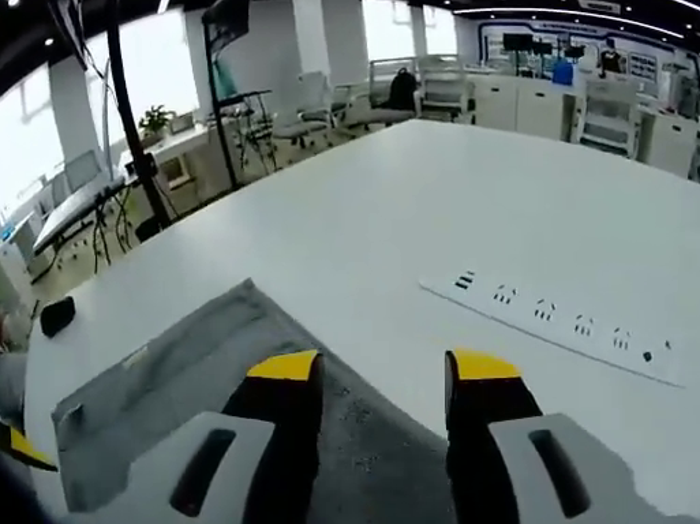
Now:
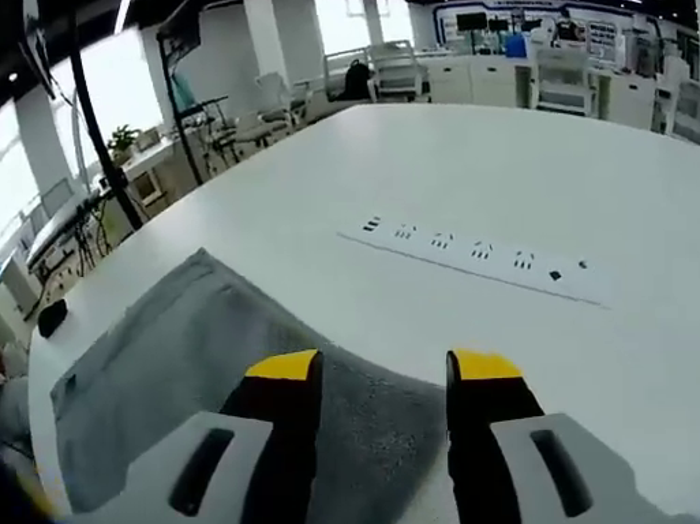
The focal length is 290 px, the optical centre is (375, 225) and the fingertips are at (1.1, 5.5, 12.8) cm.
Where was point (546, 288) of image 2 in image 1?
[619, 363]
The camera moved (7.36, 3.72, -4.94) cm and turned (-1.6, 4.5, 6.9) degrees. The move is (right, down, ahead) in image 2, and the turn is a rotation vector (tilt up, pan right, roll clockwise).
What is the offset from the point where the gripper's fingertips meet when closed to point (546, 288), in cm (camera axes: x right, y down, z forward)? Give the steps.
Same point in image 1: (619, 363)
Lens distortion: too large to triangulate
Estimated depth ≈ 20.6 cm
Right of the camera ≈ 14.2 cm
Down from the camera ≈ 5.3 cm
Offset = (right, down, depth) − fingertips = (14.2, 5.3, 20.6) − (1.1, 5.5, 12.8) = (13.1, -0.2, 7.8) cm
Would closing now pinch that exact spot? no
